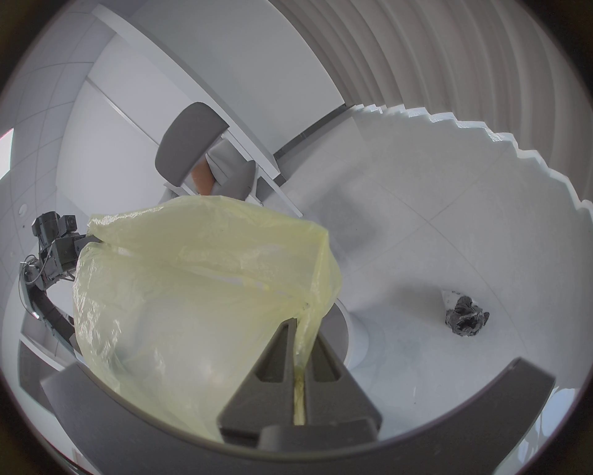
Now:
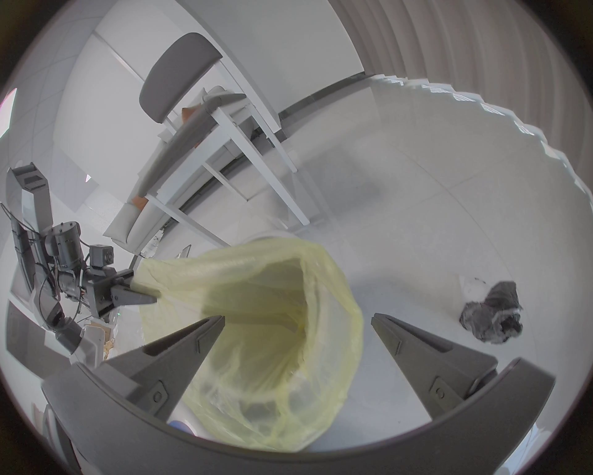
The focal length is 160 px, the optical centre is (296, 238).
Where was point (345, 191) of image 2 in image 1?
[347, 233]
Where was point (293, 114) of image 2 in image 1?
[288, 152]
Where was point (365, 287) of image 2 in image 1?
[372, 310]
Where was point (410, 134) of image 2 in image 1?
[395, 171]
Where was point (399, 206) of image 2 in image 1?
[391, 242]
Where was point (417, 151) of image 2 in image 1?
[402, 188]
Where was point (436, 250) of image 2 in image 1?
[422, 274]
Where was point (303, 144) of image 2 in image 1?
[303, 186]
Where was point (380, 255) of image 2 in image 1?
[380, 284]
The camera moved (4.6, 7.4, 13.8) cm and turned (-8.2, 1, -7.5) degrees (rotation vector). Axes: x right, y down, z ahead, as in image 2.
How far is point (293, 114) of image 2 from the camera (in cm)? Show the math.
Same point in image 1: (288, 152)
Lens distortion: too large to triangulate
Depth ≈ 152.6 cm
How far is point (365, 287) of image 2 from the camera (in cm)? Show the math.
Same point in image 1: (372, 310)
Lens distortion: too large to triangulate
Depth ≈ 35.1 cm
